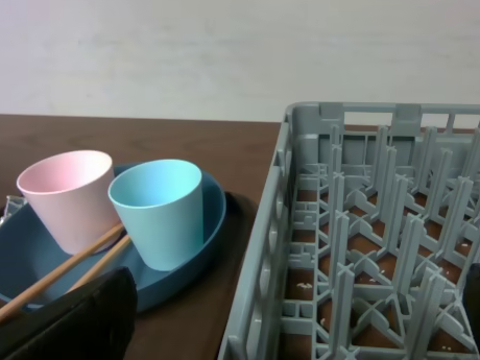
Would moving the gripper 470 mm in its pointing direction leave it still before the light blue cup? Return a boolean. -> False
